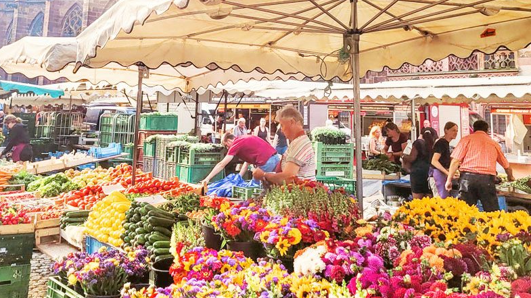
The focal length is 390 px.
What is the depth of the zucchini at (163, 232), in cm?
356.4
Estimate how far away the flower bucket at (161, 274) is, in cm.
310.9
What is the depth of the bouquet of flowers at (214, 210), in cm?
337.7
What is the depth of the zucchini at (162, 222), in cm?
362.5
